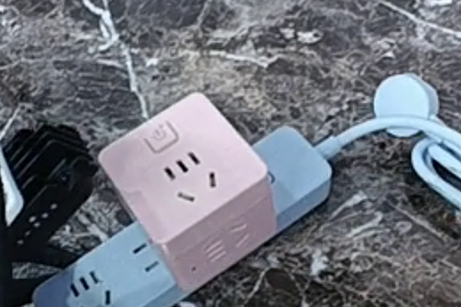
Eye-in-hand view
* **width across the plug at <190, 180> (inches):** 2.3
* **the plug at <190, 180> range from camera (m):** 0.268
